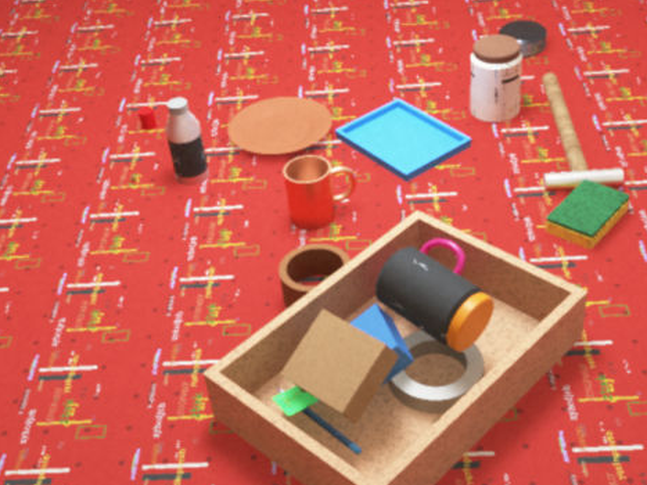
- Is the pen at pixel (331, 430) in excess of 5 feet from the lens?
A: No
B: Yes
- A
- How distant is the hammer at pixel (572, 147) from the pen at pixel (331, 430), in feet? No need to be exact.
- 2 feet
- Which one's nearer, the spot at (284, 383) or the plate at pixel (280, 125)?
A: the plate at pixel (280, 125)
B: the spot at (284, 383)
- B
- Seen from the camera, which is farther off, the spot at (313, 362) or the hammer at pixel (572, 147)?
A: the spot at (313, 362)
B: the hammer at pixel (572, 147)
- B
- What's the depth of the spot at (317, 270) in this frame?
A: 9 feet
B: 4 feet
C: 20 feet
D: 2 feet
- B
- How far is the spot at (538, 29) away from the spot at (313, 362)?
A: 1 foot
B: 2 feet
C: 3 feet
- C
